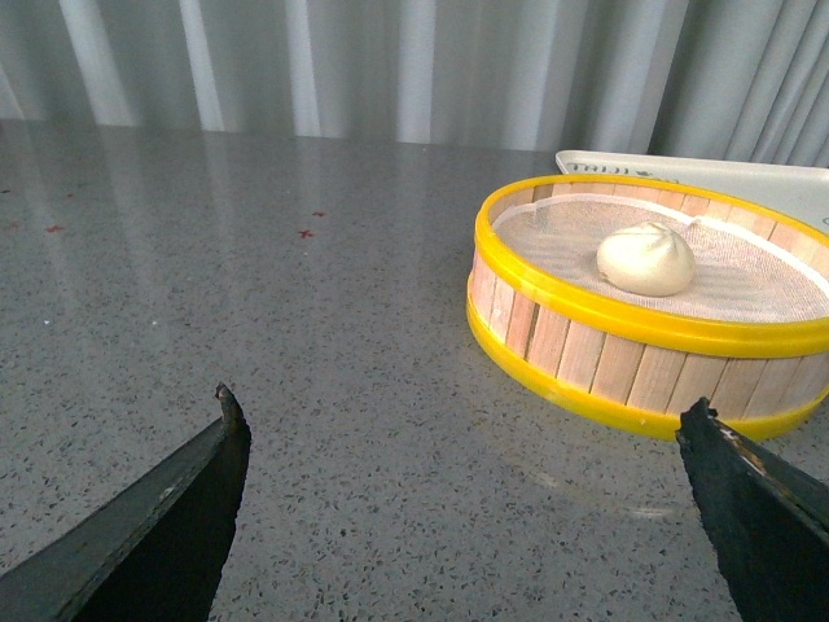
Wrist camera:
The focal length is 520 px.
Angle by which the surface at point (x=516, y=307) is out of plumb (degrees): 2
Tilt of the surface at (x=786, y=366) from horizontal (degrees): 88
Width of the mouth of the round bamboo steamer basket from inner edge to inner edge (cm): 21.3
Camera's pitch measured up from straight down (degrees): 59
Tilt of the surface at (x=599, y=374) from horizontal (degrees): 89
